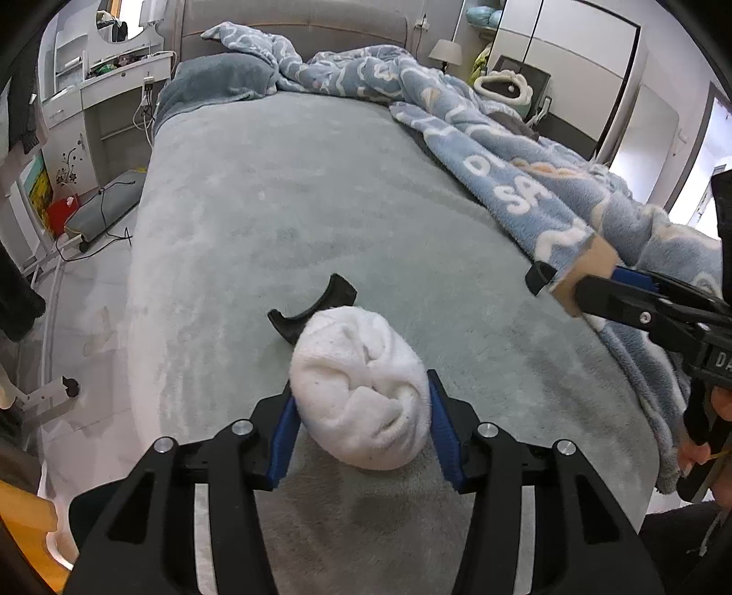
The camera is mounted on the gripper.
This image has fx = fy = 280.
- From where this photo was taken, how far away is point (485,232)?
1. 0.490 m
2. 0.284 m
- 2
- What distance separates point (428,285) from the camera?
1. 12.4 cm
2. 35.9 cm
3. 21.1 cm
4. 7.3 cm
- 3
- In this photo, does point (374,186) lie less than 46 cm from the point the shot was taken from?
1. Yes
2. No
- 1
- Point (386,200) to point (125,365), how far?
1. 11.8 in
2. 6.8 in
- 1
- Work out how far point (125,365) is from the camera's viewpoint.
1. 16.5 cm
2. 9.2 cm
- 1
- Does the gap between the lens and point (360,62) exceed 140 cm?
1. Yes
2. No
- 2
